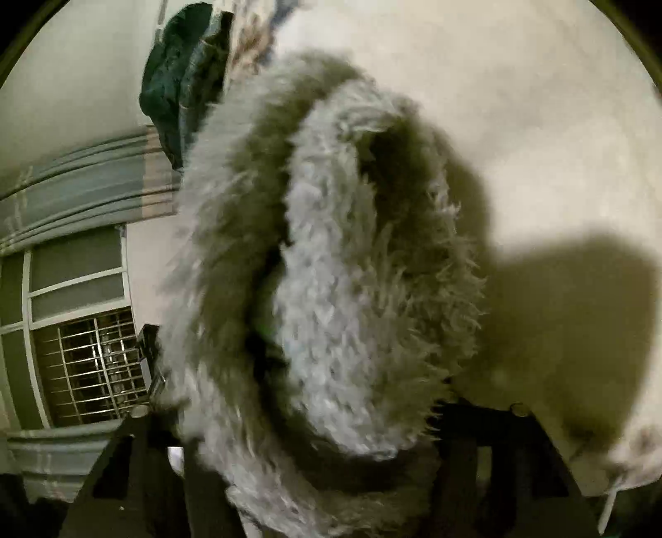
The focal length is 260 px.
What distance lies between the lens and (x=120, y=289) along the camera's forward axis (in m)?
1.610

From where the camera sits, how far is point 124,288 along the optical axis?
5.280 ft

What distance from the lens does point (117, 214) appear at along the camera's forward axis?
1545 millimetres

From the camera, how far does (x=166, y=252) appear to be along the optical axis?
1811 millimetres

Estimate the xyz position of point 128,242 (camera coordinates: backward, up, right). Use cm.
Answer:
(-164.9, 32.7, -170.4)

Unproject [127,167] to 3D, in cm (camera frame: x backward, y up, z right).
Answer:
(-163.0, 105.3, -187.1)

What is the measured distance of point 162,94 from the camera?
89.8cm

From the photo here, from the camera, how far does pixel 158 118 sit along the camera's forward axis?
1.060 meters

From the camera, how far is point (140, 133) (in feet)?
5.524

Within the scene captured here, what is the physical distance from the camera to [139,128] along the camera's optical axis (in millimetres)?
1669

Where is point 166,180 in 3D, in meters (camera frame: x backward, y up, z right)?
(-1.803, 0.897, -1.455)

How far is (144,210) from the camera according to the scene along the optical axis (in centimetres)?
167.8
